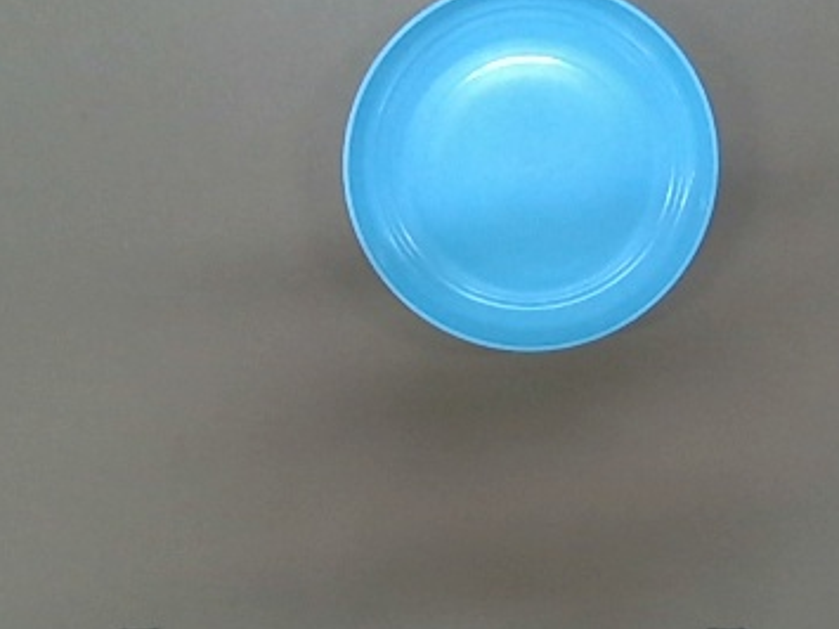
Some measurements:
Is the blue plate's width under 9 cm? no
